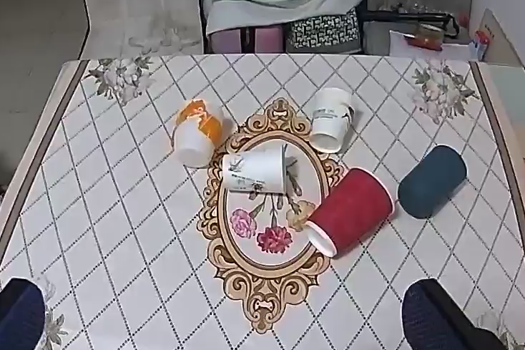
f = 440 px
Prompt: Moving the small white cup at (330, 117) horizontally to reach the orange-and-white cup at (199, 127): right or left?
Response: left

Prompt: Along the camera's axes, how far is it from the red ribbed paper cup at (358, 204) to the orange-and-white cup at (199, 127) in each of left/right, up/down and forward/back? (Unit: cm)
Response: 20.8 left, 10.5 up, 10.8 forward

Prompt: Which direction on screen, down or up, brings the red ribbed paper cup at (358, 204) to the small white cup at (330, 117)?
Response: up

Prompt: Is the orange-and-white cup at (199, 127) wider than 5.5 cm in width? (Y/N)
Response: Y

